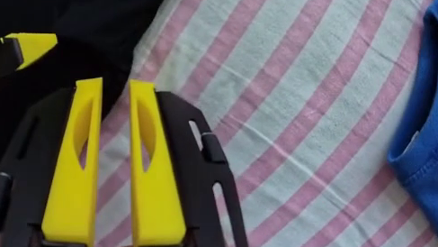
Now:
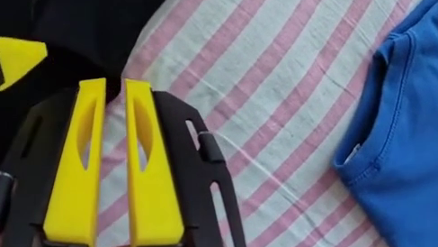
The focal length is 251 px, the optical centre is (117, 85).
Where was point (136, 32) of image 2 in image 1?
[148, 21]
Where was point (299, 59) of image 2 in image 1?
[334, 31]
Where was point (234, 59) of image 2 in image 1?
[257, 38]
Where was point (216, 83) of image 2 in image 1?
[239, 68]
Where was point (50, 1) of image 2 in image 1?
[69, 3]
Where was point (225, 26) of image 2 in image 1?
[243, 3]
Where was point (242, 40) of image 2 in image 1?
[264, 16]
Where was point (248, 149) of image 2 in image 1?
[283, 143]
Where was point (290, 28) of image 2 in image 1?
out of view
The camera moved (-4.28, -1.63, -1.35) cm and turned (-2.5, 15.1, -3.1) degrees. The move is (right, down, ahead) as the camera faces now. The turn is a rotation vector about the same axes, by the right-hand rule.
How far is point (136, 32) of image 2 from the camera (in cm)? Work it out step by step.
Same point in image 1: (148, 21)
Lens distortion: small
With the camera's turn undone = (148, 21) rotated by (2.5, -15.1, 3.1) degrees = (85, 9)
Shift in x = 85 − 136 = -51 px
Pixels from centre = 85 − 117 = -32 px
Depth = (focal length × move right − pixels from centre × move ahead) ÷ shift = (251 × (-4.28) − (-32) × (-1.35)) ÷ (-51) = (-1074.28 − 43.2) ÷ (-51) = -1117.48 ÷ (-51) = 21.9 cm
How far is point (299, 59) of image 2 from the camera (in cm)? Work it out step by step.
Same point in image 1: (334, 31)
Lens distortion: too large to triangulate
Depth ≈ 19.3 cm
